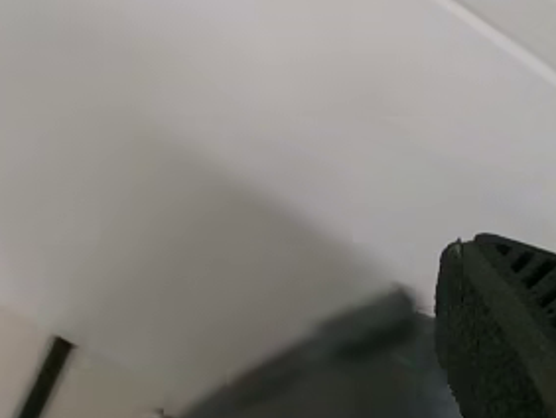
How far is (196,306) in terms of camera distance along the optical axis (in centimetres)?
49.6

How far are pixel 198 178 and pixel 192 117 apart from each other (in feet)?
0.142

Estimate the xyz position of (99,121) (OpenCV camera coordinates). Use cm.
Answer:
(-9.0, -4.4, 38.7)

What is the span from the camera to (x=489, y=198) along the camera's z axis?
1.197 feet

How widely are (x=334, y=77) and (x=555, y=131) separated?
94 millimetres

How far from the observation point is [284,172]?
38.4cm

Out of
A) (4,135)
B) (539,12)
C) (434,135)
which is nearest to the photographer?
(539,12)

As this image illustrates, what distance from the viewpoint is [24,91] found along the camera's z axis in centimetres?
38.3

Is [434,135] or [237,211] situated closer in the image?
[434,135]

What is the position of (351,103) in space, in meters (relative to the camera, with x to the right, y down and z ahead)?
(0.032, -0.046, 0.341)

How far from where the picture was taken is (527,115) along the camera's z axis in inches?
12.80

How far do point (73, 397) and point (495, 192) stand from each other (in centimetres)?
34.6

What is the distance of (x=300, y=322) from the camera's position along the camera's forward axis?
0.482 meters

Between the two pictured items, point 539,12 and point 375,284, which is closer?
point 539,12

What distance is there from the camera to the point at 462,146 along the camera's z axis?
0.346 meters

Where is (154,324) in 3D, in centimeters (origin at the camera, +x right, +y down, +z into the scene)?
(-8.4, 7.8, 52.4)

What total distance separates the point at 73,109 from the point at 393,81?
16.1cm

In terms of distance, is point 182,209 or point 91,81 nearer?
point 91,81

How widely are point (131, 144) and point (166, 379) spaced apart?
24.7 cm

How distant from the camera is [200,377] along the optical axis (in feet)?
1.861

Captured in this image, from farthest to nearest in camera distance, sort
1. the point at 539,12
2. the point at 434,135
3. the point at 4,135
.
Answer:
the point at 4,135, the point at 434,135, the point at 539,12

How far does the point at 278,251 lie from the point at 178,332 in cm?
12.9

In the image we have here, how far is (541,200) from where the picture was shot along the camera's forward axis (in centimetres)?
35.9
